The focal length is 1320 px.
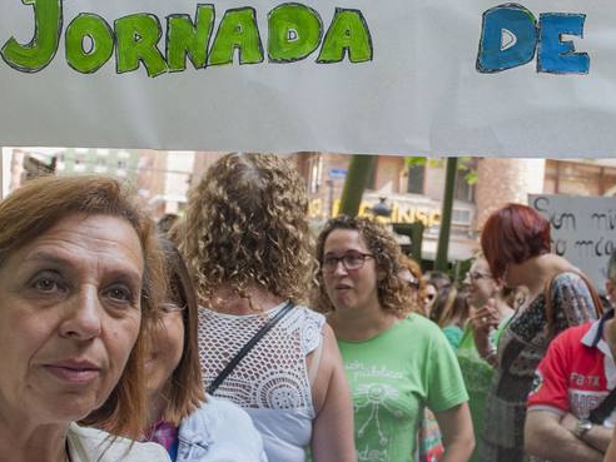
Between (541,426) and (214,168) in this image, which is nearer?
(214,168)

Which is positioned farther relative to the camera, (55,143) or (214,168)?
(214,168)

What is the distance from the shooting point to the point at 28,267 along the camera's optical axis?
2291 mm

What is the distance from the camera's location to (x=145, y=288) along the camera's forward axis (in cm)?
254

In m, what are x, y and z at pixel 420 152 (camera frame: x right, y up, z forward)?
(0.21, 0.15, 2.49)

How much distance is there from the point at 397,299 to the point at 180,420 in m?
1.81

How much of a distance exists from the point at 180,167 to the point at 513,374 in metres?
64.7

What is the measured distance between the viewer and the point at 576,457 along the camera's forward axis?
4599mm

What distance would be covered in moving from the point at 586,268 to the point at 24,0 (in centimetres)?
669

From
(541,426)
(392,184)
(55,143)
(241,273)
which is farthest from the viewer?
(392,184)

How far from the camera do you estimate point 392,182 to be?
5174 centimetres

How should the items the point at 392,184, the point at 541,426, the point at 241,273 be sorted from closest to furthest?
the point at 241,273
the point at 541,426
the point at 392,184

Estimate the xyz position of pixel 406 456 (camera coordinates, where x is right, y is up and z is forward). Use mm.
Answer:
(353, -798, 4756)

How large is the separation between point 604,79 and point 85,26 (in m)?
1.05

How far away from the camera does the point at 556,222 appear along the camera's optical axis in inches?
351

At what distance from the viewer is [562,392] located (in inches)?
189

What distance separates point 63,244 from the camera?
7.55 feet

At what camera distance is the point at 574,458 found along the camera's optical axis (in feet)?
15.1

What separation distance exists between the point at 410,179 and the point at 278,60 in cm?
4999

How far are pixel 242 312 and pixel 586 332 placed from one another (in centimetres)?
155

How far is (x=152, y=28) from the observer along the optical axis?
8.71 feet

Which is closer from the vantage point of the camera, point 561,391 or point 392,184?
point 561,391

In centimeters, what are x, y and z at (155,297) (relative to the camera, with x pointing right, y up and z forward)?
(-29, -13, 258)
